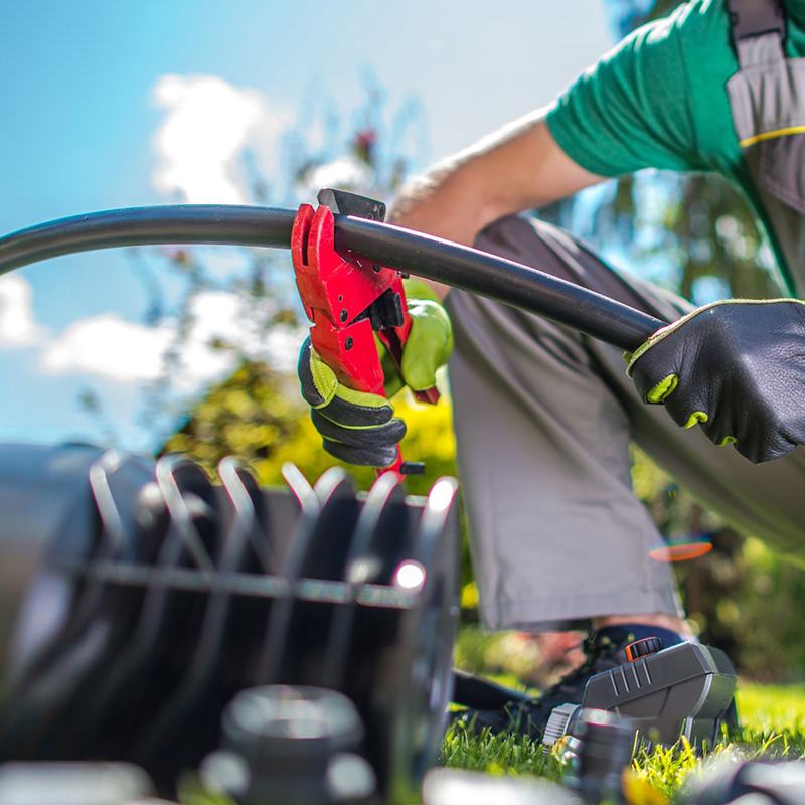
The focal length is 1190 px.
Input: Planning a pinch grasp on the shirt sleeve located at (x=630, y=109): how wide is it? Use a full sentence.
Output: For the shirt sleeve located at (x=630, y=109), the width is 6.5 inches.
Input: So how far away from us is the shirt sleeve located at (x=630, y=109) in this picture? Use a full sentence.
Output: The depth at the shirt sleeve located at (x=630, y=109) is 46.0 inches.
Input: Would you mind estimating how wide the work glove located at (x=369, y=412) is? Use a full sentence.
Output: The real-world width of the work glove located at (x=369, y=412) is close to 3.9 inches.
